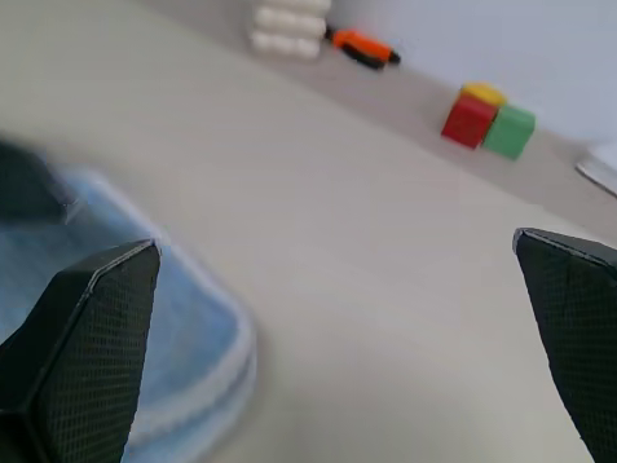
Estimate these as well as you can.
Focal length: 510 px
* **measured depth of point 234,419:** 220mm
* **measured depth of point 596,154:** 531mm
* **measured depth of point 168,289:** 263mm
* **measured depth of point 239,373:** 237mm
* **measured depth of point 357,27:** 709mm
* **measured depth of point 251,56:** 637mm
